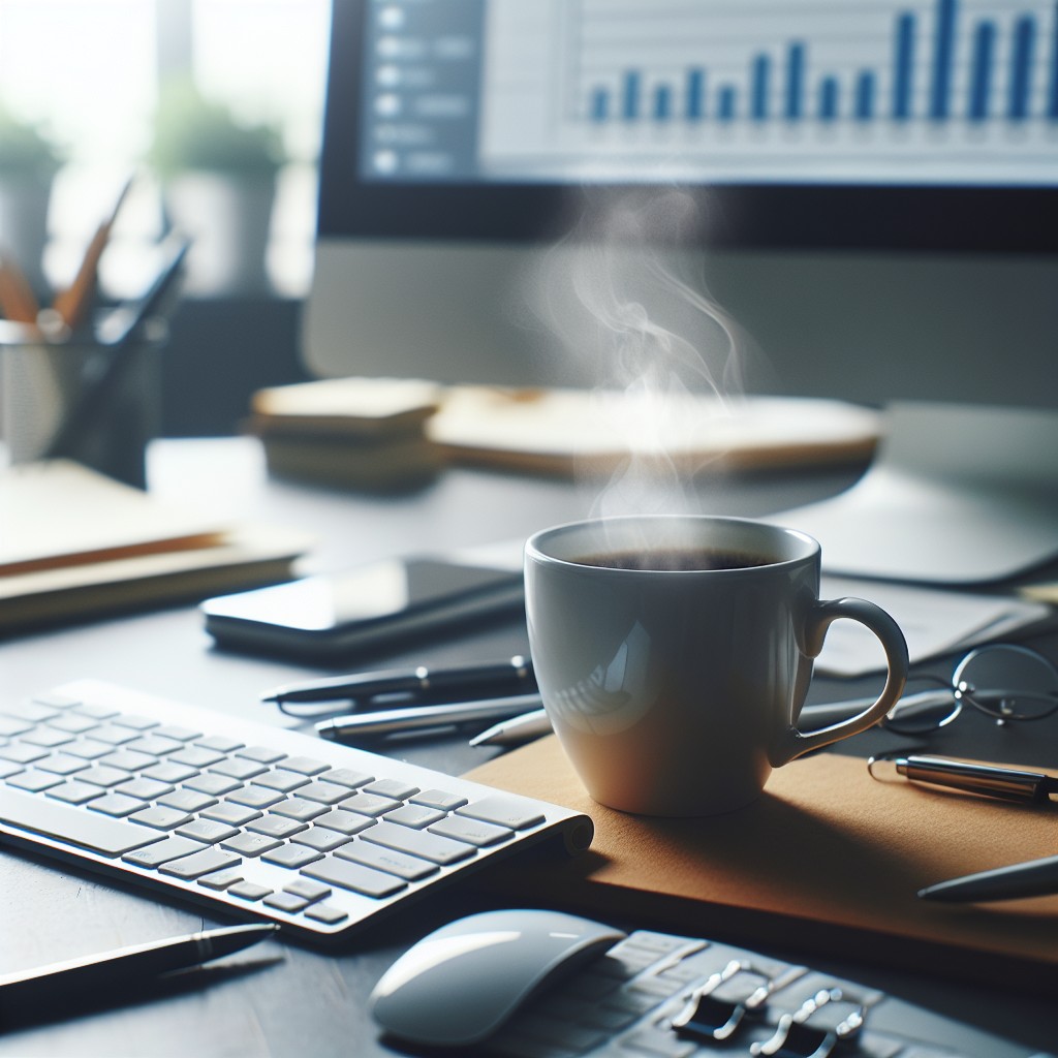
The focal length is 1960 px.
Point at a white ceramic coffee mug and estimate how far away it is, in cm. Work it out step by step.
Pixel: (687, 655)
Endpoints: (531, 629), (899, 693)
Apparent size = √((899 - 531)² + (693 - 629)²) = 374 px
True size ≈ 10.9 cm
Depth = focal length · true size / apparent size = 1960 · 10.9 / 374 = 57.1 cm
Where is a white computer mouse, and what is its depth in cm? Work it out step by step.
Pixel: (480, 973)
Endpoints: (375, 1018), (612, 927)
Apparent size = √((612 - 375)² + (1018 - 927)²) = 254 px
True size ≈ 6.1 cm
Depth = focal length · true size / apparent size = 1960 · 6.1 / 254 = 47.1 cm
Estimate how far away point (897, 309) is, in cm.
83.8
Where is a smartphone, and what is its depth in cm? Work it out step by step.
Pixel: (362, 609)
Endpoints: (207, 627), (521, 586)
Apparent size = √((521 - 207)² + (627 - 586)²) = 317 px
True size ≈ 12.7 cm
Depth = focal length · true size / apparent size = 1960 · 12.7 / 317 = 78.5 cm
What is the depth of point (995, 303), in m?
0.818
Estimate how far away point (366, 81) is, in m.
0.949
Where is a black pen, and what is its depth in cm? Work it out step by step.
Pixel: (415, 685)
Endpoints: (261, 695), (534, 676)
Apparent size = √((534 - 261)² + (695 - 676)²) = 274 px
True size ≈ 9.7 cm
Depth = focal length · true size / apparent size = 1960 · 9.7 / 274 = 69.4 cm
